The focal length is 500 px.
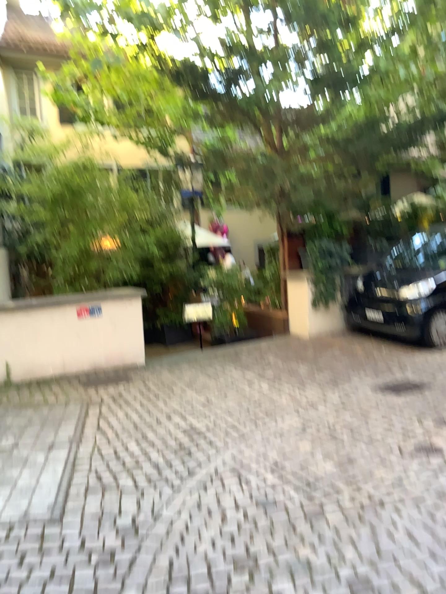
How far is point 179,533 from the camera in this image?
250cm

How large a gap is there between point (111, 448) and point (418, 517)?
206 centimetres

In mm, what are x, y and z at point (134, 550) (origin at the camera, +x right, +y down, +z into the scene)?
(-417, 1240, 2369)

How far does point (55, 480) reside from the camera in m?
3.09

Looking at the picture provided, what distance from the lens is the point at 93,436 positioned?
374 centimetres

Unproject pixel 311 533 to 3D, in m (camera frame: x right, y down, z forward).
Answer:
(0.44, 1.20, 2.44)

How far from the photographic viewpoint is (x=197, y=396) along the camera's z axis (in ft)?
15.0

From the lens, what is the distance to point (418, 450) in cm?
338

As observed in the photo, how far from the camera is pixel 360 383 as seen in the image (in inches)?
186

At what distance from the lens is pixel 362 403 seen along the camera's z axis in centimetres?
417

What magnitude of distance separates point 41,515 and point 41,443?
1.04 meters

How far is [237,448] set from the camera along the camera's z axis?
3.49 m

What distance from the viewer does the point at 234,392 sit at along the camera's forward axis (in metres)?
4.67

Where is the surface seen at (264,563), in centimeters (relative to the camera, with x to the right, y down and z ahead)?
(19, 121, 219)

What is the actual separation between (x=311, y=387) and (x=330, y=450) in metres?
1.32
